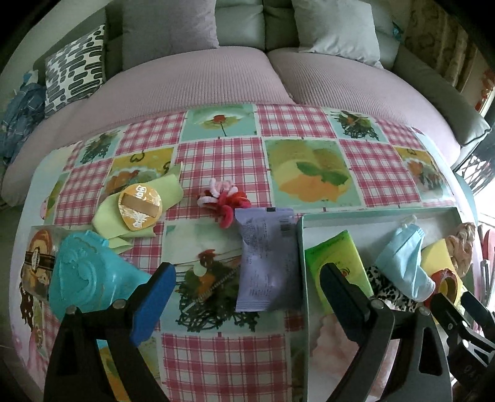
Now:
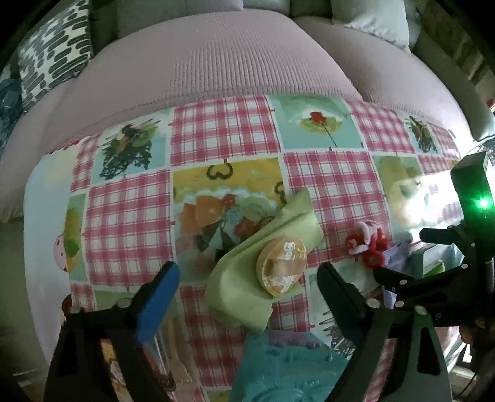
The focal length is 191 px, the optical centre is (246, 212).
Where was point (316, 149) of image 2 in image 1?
[206, 139]
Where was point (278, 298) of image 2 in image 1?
[134, 233]
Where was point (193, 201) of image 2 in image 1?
[117, 174]
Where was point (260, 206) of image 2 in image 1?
[150, 176]
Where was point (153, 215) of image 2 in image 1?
[96, 182]
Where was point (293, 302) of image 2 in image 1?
[150, 246]
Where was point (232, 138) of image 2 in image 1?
[152, 138]
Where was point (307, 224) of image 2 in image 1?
[166, 181]
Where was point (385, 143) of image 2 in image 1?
[288, 130]
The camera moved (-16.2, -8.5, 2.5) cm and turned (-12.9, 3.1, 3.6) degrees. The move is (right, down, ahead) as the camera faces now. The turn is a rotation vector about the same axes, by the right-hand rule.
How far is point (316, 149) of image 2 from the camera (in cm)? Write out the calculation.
Match in image 1: (206, 139)
Lens distortion: too large to triangulate
Estimated depth ~ 20.2 cm
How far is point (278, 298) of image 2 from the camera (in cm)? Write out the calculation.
Match in image 1: (134, 233)
Lens distortion: too large to triangulate
Estimated depth ~ 15.1 cm
